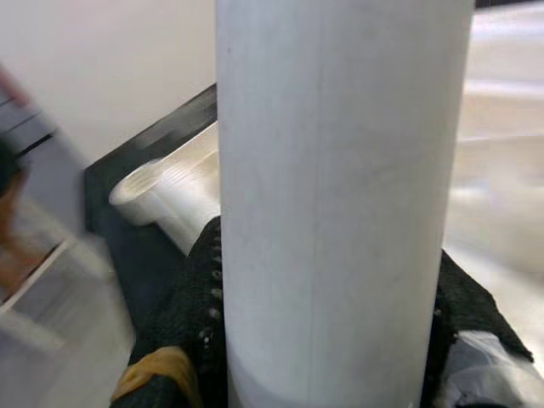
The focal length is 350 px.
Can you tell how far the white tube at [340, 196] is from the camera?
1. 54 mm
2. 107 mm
1.
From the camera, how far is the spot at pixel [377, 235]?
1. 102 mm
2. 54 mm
2.
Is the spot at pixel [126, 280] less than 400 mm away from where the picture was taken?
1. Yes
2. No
1.
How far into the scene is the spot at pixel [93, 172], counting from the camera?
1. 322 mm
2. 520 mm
2.
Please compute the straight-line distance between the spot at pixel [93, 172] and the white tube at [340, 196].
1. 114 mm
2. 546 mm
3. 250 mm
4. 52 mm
2.
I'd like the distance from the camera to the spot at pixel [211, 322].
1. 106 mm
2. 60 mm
2.
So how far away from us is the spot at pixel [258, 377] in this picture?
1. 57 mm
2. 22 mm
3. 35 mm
1.
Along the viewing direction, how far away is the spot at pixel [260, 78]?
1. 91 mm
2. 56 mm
2.
